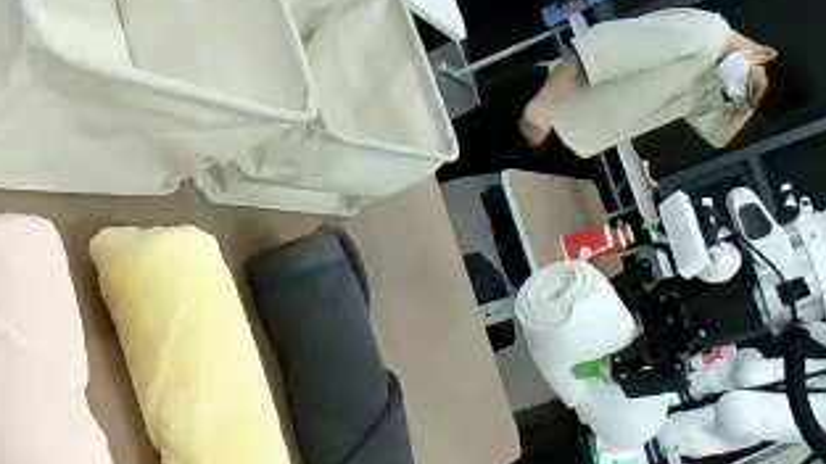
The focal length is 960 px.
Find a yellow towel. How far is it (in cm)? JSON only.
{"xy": [167, 286], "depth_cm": 54.9}
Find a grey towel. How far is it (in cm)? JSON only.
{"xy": [307, 280], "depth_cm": 70.8}
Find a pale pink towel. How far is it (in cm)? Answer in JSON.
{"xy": [27, 444], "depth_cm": 40.8}
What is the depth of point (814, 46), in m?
3.94
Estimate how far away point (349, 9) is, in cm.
93.4
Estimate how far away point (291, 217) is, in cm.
84.7
